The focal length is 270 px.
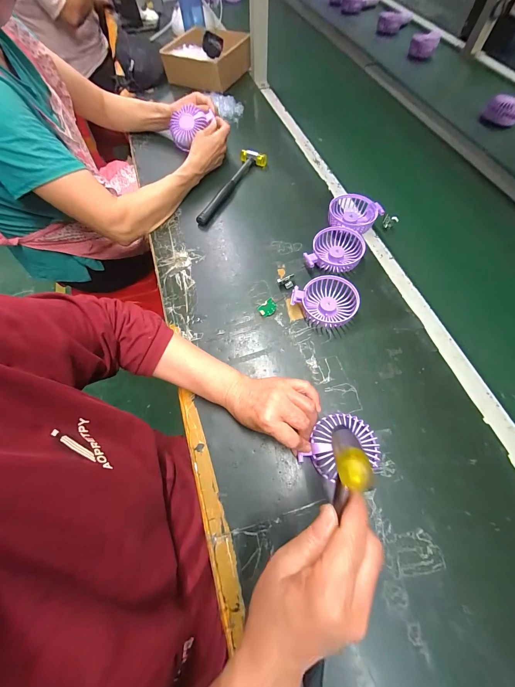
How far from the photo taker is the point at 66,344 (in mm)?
274

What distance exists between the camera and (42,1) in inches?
39.33

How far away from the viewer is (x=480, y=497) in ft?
1.085

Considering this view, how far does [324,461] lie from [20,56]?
35.80 inches

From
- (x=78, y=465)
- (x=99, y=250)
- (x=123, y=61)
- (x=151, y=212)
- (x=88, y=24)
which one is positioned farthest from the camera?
(x=88, y=24)

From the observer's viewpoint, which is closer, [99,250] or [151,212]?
[151,212]

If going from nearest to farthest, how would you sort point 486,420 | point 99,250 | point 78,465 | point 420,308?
1. point 78,465
2. point 486,420
3. point 420,308
4. point 99,250

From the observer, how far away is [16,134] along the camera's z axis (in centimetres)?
41.4

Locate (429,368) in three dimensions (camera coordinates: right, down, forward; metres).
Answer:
(0.260, 0.038, 0.401)

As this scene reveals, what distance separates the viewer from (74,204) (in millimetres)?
480

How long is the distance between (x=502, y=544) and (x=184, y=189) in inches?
30.03

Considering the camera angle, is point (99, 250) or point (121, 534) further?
point (99, 250)

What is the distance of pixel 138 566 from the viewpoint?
0.231 m

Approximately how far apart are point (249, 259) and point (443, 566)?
523 mm

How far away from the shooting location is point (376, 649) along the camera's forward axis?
28.0 centimetres

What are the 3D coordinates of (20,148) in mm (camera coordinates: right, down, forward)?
(-377, -310, 422)

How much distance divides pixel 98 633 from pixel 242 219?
0.610 m

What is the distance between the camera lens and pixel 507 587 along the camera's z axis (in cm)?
29.2

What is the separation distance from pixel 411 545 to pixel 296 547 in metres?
0.200

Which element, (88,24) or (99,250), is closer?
(99,250)

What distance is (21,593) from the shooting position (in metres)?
0.158

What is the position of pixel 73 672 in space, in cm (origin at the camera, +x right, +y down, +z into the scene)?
(-11.6, 20.9, 16.8)

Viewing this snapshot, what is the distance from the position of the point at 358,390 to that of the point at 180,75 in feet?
3.693
